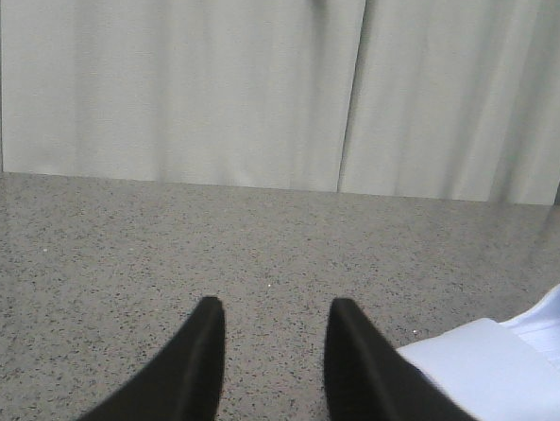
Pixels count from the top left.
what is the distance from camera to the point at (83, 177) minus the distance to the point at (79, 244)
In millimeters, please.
About 149 mm.
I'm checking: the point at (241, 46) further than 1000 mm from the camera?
No.
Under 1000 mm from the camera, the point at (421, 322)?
Yes.
